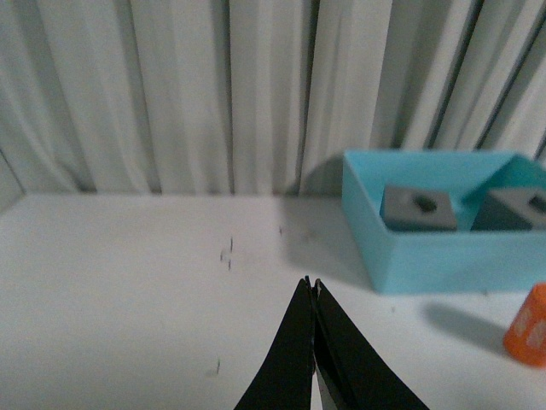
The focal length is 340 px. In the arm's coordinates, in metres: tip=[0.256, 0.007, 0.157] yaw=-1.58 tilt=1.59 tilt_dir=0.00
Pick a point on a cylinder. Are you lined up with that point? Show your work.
Cylinder: pixel (529, 326)
Where the gripper would land if it went straight down: below the picture
Gap right in the picture ≈ 0.260 m
Gap up in the picture ≈ 0.165 m
Picture right, in the arm's axes = (cos(yaw), sin(yaw)) = (cos(-1.58), sin(-1.58)) = (-0.009, -1.000)
Picture up, in the arm's axes = (-sin(yaw), cos(yaw)) = (1.000, -0.009)
Move = gap right * picture right + gap up * picture up = 0.260 * (-0.009, -1.000) + 0.165 * (1.000, -0.009) = (0.163, -0.261) m
New position = tip + move = (0.256, 0.007) + (0.163, -0.261) = (0.419, -0.254) m
Distance to move = sqrt(0.163^2 + (-0.261)^2) = 0.308 m
Lined up (within 0.02 m)? 0.308 >= 0.02, so no
